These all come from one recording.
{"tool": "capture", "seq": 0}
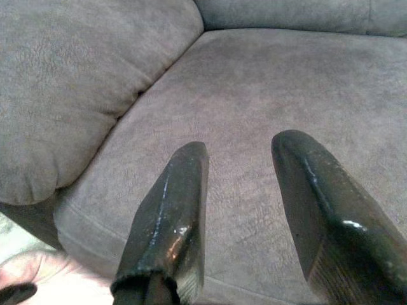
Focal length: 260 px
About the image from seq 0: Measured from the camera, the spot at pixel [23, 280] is 0.346 m away.
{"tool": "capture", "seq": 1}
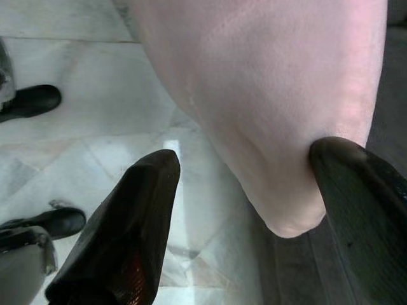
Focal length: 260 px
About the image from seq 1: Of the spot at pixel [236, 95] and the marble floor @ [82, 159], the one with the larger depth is the marble floor @ [82, 159].
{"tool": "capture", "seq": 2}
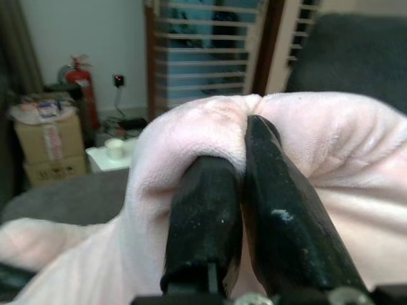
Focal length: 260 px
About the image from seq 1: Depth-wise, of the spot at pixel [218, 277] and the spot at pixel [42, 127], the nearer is the spot at pixel [42, 127].
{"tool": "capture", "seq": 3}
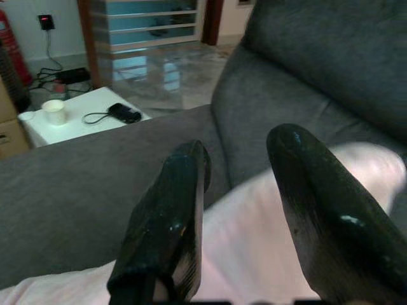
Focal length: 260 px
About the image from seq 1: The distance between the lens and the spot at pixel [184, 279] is 0.690 m.
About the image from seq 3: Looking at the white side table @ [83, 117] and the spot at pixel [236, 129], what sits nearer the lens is the spot at pixel [236, 129].
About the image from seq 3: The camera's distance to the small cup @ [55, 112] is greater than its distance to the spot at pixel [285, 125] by 0.780 m.
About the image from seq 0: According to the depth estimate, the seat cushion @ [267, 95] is 0.318 m from the camera.
